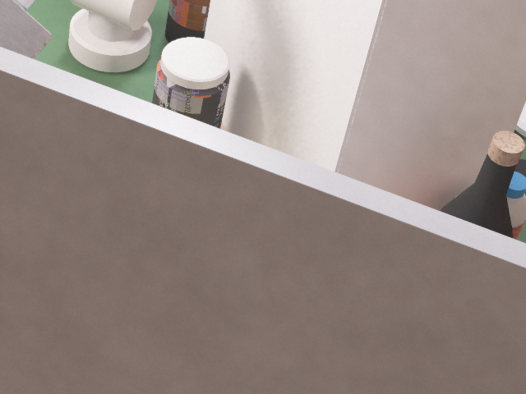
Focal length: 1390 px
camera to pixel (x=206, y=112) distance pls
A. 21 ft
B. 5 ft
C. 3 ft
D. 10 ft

B

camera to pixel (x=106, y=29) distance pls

6 ft

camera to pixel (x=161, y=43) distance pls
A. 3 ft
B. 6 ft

B

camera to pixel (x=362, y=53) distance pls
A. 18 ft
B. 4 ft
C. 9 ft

B

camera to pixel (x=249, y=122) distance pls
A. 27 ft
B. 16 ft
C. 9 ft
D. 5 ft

D

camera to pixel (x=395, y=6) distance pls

4 ft

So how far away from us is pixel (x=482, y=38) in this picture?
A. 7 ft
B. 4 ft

B

